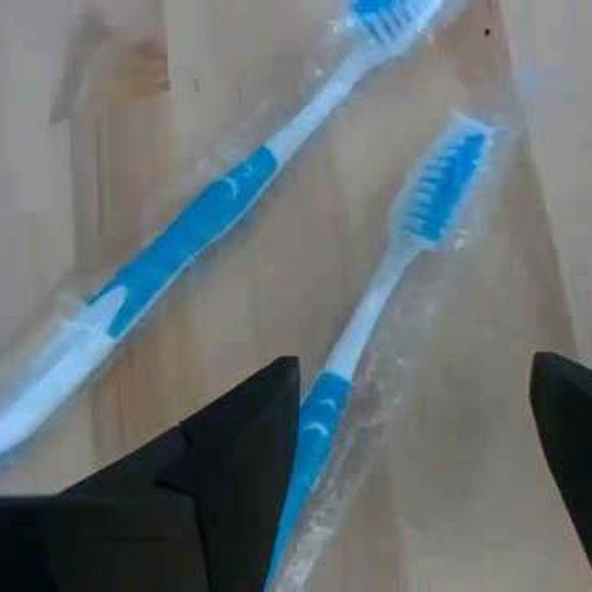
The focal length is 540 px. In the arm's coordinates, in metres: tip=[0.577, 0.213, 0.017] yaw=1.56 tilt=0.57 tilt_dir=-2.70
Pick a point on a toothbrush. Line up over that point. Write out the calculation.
Toothbrush: pixel (186, 232)
Where the gripper would land: (434, 381)
Error right in the picture: about -0.059 m
Error up in the picture: about 0.035 m
Picture right, in the arm's axes = (cos(yaw), sin(yaw)) = (cos(1.56), sin(1.56)) = (0.011, 1.000)
Picture up, in the arm's axes = (-sin(yaw), cos(yaw)) = (-1.000, 0.011)
Move = error right * picture right + error up * picture up = -0.059 * (0.011, 1.000) + 0.035 * (-1.000, 0.011) = (-0.036, -0.059) m
New position = tip + move = (0.577, 0.213) + (-0.036, -0.059) = (0.541, 0.154) m
Distance to move = sqrt((-0.036)^2 + (-0.059)^2) = 0.069 m
Already lined up (within 0.02 m)? 0.069 >= 0.02, so no
